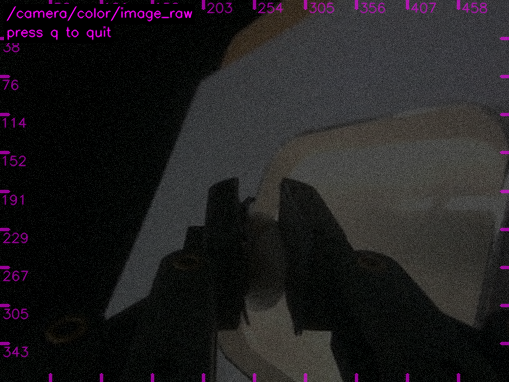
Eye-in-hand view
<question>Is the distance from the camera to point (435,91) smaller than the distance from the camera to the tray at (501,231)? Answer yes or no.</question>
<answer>No.</answer>
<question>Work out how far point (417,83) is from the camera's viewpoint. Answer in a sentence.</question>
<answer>Looking through the camera, point (417,83) is about 7.9 inches away.</answer>
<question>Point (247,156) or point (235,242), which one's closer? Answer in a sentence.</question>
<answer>Between point (235,242) and point (247,156), the one that comes first in depth is point (235,242).</answer>
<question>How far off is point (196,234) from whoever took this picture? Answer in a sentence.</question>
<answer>From the viewpoint of this photo, point (196,234) is 3.6 inches away.</answer>
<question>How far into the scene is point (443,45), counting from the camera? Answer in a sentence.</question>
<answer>Seen from the camera, point (443,45) lies at a depth of 7.8 inches.</answer>
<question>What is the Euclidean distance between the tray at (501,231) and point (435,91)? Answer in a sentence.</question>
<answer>The estimated distance from point (435,91) to the tray at (501,231) is 3.6 inches.</answer>
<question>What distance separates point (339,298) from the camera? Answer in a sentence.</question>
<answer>Point (339,298) appears at a camera distance of 3.0 inches.</answer>
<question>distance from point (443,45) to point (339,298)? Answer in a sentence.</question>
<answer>Point (443,45) and point (339,298) are 7.1 inches apart.</answer>
